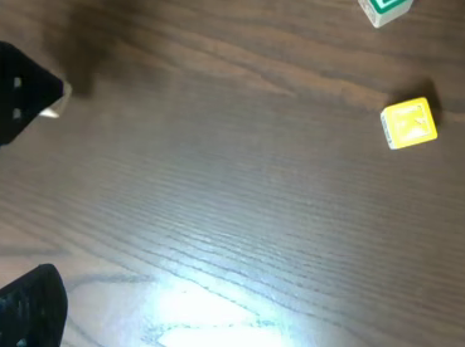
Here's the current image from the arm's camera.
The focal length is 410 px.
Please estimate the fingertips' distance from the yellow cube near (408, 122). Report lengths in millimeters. About 224mm.
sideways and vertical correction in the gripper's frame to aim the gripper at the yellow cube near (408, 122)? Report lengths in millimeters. 106mm right, then 39mm down.
